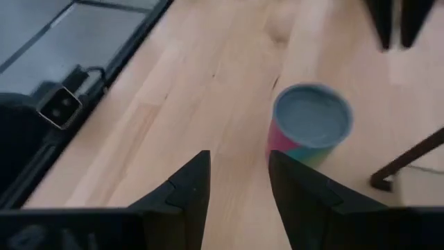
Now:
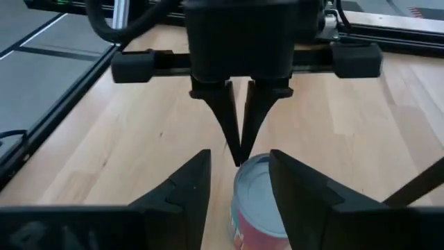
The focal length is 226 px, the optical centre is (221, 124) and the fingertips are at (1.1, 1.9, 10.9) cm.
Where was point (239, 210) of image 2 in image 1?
[281, 131]
